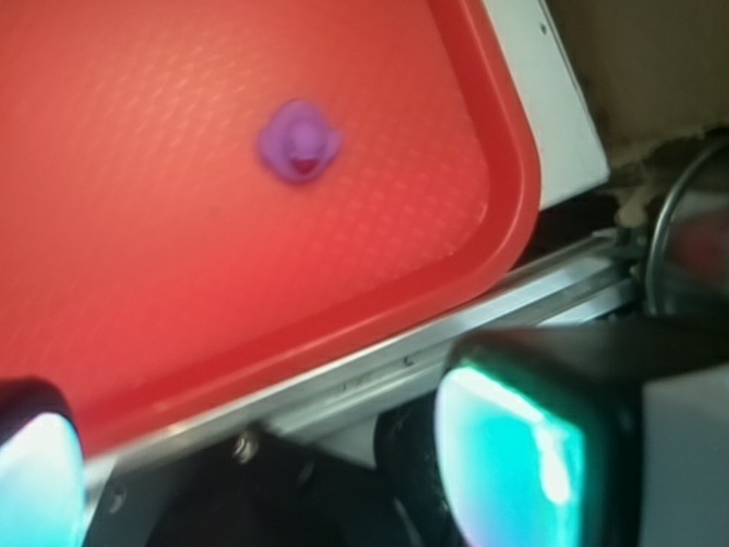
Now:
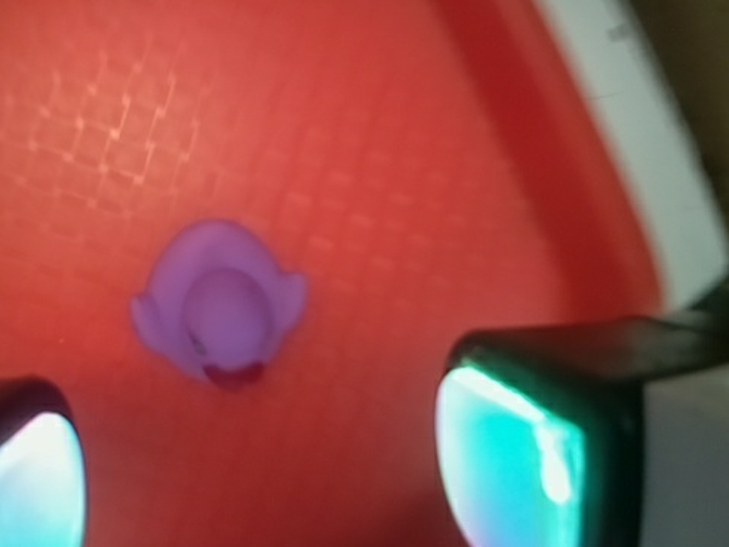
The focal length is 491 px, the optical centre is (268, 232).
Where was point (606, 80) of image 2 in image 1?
[532, 56]
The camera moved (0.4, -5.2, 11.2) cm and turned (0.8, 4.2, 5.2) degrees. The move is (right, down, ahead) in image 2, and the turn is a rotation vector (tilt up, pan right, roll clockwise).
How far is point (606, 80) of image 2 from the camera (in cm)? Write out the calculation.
Match in image 1: (532, 56)
Lens distortion: too large to triangulate
Depth by eye: about 14.7 cm
